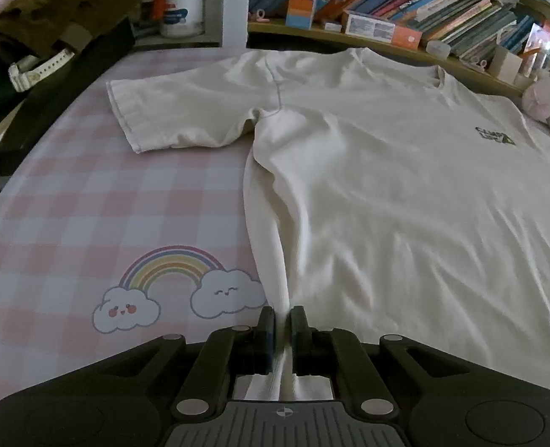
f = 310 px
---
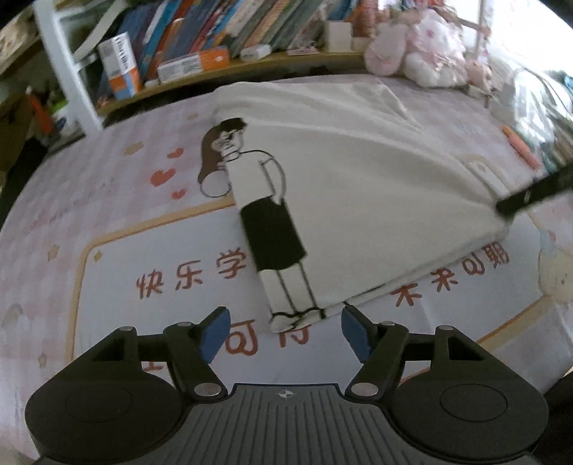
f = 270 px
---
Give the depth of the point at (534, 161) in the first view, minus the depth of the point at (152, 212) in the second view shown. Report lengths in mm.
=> 82 millimeters.
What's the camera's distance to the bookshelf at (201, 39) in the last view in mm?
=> Approximately 413 millimeters.
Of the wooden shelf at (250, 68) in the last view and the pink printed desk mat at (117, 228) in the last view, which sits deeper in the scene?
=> The wooden shelf.
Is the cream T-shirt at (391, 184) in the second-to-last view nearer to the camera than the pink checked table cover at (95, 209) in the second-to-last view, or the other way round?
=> The pink checked table cover.
